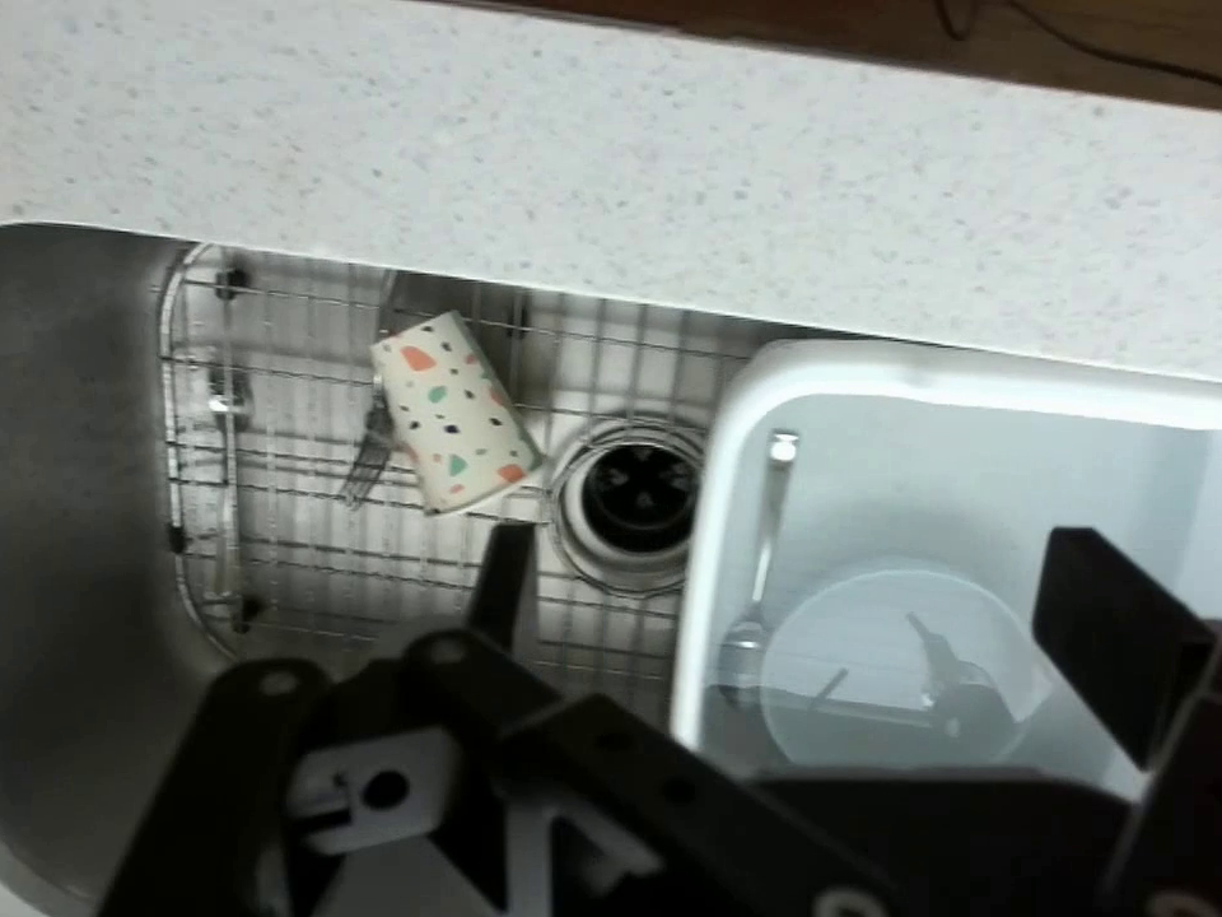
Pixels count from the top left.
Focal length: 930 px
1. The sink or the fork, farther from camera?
fork
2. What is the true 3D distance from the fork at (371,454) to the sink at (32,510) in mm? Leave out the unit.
202
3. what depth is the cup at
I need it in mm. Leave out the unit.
553
